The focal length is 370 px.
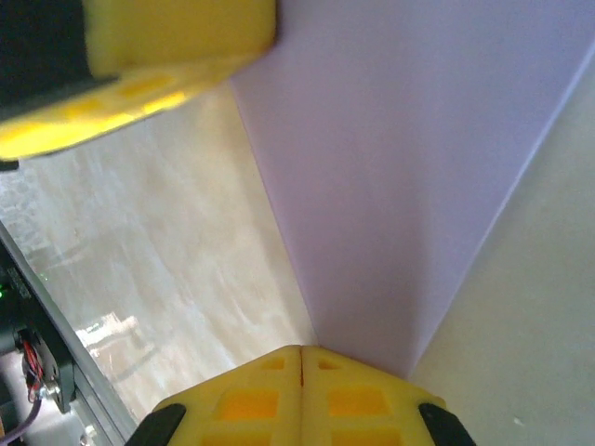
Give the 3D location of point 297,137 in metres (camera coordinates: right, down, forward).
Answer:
(0.000, -0.020, 0.081)

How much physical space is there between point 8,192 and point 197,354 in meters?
0.241

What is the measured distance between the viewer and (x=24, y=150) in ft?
0.253

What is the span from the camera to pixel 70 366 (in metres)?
0.273

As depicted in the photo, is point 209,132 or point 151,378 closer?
point 209,132

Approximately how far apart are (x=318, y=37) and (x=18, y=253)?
1.117ft

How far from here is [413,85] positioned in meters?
0.062

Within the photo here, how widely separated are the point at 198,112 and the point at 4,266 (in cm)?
32.8

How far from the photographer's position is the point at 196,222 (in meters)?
0.116

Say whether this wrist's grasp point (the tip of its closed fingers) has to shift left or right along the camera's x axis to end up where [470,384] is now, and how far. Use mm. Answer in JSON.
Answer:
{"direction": "right", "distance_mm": 32}

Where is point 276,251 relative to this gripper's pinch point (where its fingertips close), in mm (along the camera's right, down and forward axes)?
(-6, -29, 1)

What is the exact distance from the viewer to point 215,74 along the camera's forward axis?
0.078m

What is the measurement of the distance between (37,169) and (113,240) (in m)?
0.095

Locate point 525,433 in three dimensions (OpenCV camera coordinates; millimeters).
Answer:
(40, 36, 64)

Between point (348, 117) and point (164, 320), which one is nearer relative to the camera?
point (348, 117)

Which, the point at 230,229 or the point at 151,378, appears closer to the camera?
the point at 230,229

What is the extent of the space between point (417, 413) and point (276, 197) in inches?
2.15

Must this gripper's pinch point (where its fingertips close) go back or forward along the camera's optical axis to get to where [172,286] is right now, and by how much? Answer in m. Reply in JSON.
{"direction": "forward", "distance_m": 0.044}

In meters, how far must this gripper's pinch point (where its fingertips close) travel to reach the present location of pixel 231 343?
0.035

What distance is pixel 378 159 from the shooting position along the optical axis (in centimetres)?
7.0

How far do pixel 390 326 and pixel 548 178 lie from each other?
0.041 metres

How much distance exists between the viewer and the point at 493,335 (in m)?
0.064

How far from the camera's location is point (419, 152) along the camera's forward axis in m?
0.064

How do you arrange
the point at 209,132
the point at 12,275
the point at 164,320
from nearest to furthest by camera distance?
1. the point at 209,132
2. the point at 164,320
3. the point at 12,275

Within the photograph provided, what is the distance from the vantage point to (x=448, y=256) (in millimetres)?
65

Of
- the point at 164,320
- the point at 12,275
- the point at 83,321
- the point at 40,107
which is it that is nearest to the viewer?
the point at 40,107

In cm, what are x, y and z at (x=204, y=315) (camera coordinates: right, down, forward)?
(-3.2, 3.1, 12.7)
